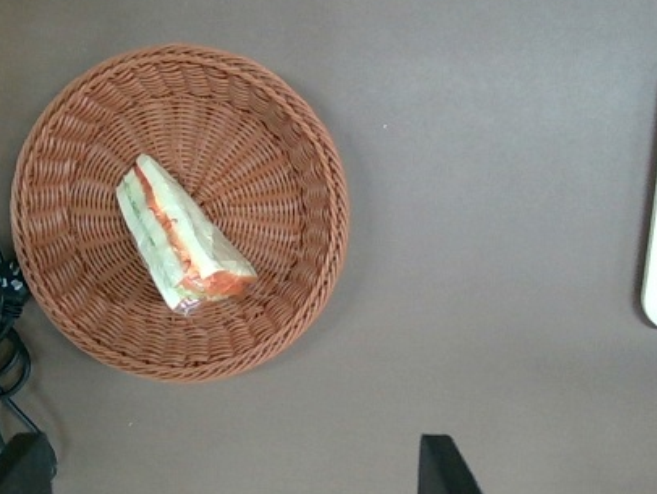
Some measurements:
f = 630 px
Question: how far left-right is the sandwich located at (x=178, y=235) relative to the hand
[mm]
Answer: Left 71 mm.

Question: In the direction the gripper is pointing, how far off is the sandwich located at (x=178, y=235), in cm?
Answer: 34 cm.

